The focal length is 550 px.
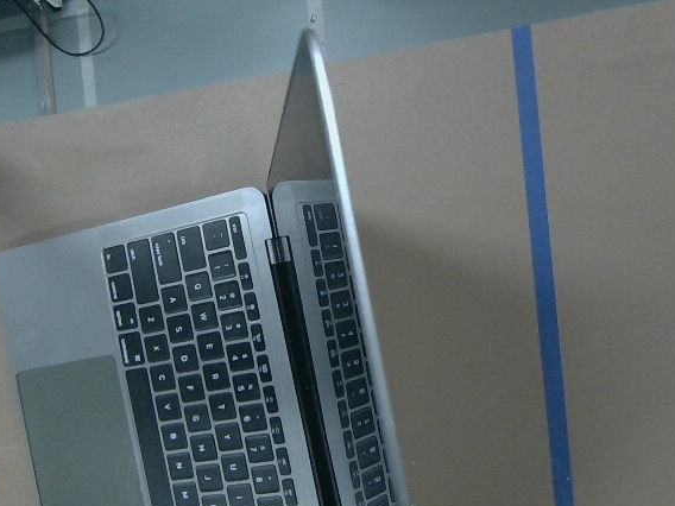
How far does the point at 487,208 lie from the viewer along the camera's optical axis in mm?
307

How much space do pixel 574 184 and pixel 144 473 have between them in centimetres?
31.6

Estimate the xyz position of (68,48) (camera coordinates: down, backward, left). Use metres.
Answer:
(-0.517, -1.396, 0.677)

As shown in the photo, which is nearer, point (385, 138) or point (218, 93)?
point (385, 138)

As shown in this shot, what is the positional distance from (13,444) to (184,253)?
0.196 metres

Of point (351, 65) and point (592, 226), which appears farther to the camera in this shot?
point (351, 65)

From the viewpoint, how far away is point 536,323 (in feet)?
0.987

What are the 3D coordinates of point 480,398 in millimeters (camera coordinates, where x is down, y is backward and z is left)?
(82, -311, -81)

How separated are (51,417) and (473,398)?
0.924 feet

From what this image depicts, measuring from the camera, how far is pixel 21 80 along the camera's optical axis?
1.447 meters

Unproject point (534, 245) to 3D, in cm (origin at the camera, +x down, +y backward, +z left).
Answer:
(-0.4, -30.0, -10.8)

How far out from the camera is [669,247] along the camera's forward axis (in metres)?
0.281

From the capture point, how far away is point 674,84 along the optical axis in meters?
0.277

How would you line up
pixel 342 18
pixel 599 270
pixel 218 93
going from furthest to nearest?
pixel 342 18 → pixel 218 93 → pixel 599 270

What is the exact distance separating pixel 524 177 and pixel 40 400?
347mm

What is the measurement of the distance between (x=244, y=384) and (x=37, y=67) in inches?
55.94

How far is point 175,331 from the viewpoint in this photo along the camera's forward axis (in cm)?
34.8

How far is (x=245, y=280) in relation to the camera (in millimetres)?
335

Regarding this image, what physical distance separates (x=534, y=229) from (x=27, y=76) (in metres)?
1.526

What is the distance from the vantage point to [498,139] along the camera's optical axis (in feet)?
0.995

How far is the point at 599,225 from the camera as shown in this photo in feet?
0.953

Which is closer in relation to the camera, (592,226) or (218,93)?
(592,226)

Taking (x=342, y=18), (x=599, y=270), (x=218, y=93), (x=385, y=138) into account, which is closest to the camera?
(x=599, y=270)
